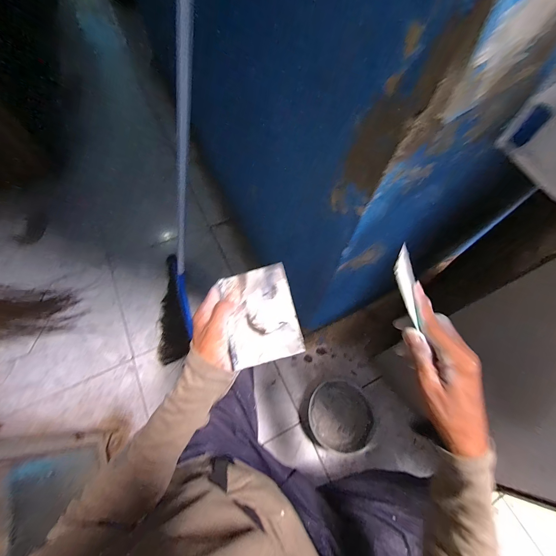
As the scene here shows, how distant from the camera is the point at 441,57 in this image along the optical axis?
172mm

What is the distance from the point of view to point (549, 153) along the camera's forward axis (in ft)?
0.767

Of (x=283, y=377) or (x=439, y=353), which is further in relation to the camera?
(x=283, y=377)

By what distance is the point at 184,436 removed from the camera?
32.7 centimetres

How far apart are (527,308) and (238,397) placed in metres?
0.723

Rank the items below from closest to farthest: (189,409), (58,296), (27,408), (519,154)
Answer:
(519,154), (189,409), (27,408), (58,296)

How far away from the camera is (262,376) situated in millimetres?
836

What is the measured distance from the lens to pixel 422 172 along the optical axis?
29.1 cm

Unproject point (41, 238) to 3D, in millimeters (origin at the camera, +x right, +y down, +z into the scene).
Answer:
(-939, -157, 1048)

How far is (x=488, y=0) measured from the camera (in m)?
0.144

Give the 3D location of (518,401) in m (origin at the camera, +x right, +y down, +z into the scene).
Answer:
(0.567, 0.290, 0.621)

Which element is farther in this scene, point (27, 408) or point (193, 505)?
point (27, 408)

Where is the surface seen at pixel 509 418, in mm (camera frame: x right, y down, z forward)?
(558, 339, 637)

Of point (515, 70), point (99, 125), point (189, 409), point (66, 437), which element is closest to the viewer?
point (515, 70)

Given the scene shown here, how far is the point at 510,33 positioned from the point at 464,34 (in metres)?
0.036

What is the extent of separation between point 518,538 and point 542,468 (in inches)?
13.21

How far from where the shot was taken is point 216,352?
314 mm

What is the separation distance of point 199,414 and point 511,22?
438mm

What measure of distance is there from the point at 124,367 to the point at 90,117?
96.1 centimetres

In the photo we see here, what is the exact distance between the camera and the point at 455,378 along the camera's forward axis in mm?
259

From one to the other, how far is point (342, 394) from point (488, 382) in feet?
1.248

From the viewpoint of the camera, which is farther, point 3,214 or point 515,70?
point 3,214

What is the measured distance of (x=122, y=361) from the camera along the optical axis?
847mm
